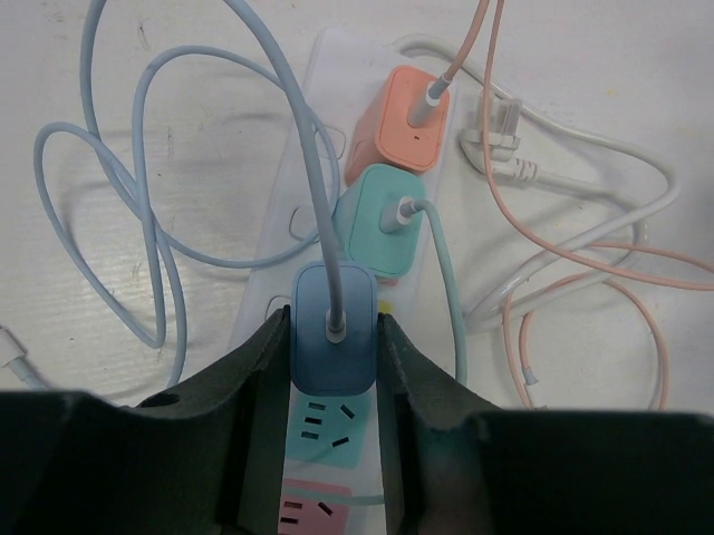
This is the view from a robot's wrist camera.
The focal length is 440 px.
Prompt: Which would the camera see as farther away: the surface at x=568, y=61 or the surface at x=403, y=198?
A. the surface at x=403, y=198
B. the surface at x=568, y=61
Response: B. the surface at x=568, y=61

Prompt: Which would the camera see as farther away: the surface at x=157, y=188 or the surface at x=540, y=241?
A. the surface at x=157, y=188
B. the surface at x=540, y=241
Response: B. the surface at x=540, y=241

Prompt: Estimate the true distance between the surface at x=546, y=310 and the surface at x=540, y=241.
A. 49 mm
B. 25 mm
Response: A. 49 mm

Prompt: Looking at this photo, what's the depth of the surface at x=546, y=310?
A. 796 mm
B. 553 mm
C. 267 mm
D. 384 mm
Response: C. 267 mm

Prompt: How far from the camera would you say the surface at x=602, y=386 is?
A. 273 mm
B. 143 mm
C. 39 mm
D. 75 mm
Response: A. 273 mm

Prompt: Looking at this photo, what's the depth of the surface at x=351, y=75?
A. 239 mm
B. 143 mm
Response: A. 239 mm

Prompt: How far is the surface at x=157, y=188 away from the surface at x=351, y=75?
A. 119 mm
B. 255 mm
C. 547 mm
Response: A. 119 mm

